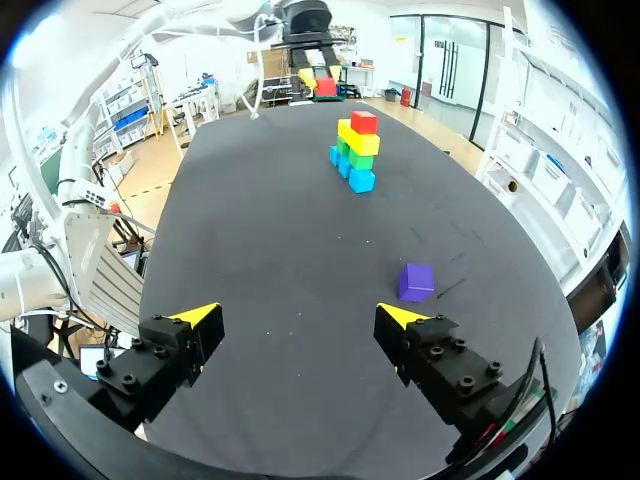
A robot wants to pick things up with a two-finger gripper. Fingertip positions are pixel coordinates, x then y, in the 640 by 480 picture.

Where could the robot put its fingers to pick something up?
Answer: [[388, 264], [435, 313]]

